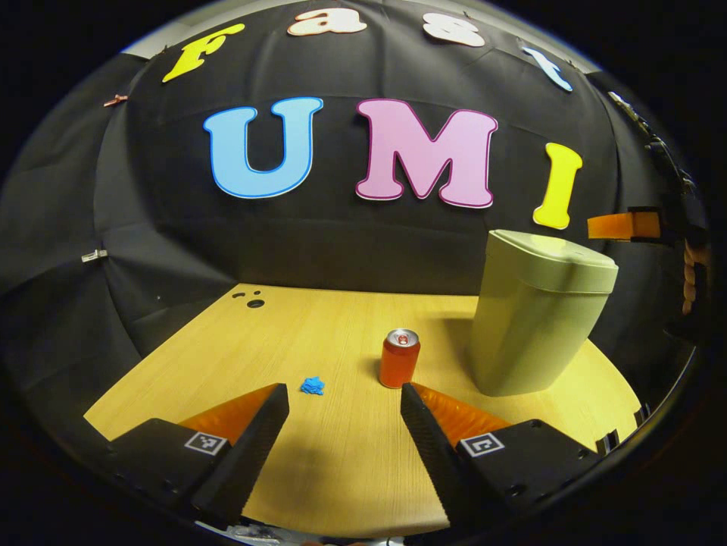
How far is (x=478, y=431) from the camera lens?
0.079 m

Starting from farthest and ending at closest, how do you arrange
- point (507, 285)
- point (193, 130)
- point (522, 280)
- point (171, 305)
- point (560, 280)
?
1. point (171, 305)
2. point (193, 130)
3. point (507, 285)
4. point (522, 280)
5. point (560, 280)

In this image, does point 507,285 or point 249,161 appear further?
point 249,161

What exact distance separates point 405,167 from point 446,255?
0.296 meters

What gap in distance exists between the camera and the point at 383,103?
1.517ft

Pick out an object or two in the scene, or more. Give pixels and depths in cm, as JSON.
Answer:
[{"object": "wooden table", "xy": [287, 341], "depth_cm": 52.3}, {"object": "pale green bin", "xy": [537, 318], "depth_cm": 25.5}, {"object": "small blue crumpled paper", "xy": [312, 386], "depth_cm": 36.9}, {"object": "red pop can", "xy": [399, 359], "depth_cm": 36.1}]

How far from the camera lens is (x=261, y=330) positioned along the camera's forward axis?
0.559m

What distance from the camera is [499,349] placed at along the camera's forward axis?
32.0 centimetres

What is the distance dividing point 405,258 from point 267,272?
0.440m

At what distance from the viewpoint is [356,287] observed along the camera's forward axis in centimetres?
76.5

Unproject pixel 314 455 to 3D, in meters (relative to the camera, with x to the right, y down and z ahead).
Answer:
(-0.064, 0.286, 0.244)

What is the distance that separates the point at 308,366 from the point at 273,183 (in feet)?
1.685

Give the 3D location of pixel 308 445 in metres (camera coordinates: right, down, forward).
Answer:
(-0.075, 0.279, 0.262)

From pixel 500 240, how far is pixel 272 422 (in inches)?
14.86

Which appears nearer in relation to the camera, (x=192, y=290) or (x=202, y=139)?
(x=202, y=139)

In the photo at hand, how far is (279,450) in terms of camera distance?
9.57 inches

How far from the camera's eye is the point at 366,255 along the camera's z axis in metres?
0.693

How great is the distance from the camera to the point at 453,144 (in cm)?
49.7
